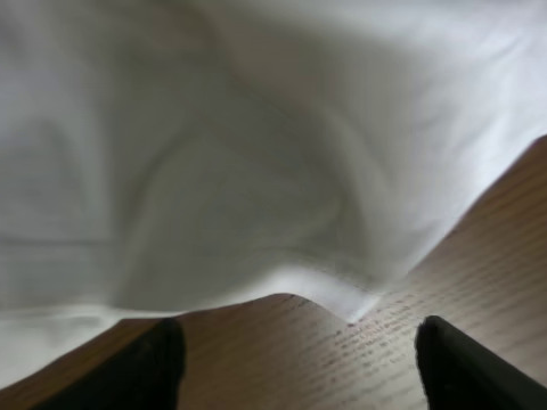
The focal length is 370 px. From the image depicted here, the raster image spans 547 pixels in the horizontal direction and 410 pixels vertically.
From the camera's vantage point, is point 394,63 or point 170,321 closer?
point 170,321

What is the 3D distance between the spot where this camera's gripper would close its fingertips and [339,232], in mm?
51

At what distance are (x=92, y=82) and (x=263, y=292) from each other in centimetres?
9.7

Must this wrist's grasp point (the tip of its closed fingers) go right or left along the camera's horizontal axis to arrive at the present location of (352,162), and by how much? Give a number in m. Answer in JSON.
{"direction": "right", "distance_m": 0.022}

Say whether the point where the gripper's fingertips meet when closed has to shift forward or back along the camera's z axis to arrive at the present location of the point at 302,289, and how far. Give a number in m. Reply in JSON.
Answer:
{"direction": "forward", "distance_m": 0.046}

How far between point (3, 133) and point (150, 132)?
53 millimetres

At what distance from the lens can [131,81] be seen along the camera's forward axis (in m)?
0.13

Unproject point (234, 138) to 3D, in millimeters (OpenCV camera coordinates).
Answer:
(-14, -24, 133)

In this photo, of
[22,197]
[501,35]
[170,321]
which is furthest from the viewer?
[22,197]

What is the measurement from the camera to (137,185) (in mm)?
139

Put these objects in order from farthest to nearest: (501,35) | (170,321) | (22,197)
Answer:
(22,197) → (501,35) → (170,321)

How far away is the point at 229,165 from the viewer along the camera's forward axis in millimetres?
135

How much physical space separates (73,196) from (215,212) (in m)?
0.05

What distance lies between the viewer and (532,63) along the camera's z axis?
120 mm

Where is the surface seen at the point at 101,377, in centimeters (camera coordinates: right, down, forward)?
(-2.9, 3.0, 6.5)

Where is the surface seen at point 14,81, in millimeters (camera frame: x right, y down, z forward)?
(-90, -43, 136)

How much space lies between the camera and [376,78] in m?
0.12

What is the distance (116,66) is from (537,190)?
156 millimetres

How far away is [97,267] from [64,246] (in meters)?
0.01

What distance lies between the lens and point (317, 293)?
0.14m

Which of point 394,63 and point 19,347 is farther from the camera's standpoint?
point 19,347

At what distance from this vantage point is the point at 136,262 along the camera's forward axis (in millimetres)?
144

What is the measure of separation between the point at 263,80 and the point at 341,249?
6.7 cm

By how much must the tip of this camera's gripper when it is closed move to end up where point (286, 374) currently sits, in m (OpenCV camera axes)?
(-0.001, 0.034, 0.053)

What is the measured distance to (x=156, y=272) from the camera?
144 millimetres

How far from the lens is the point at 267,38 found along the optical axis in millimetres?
126
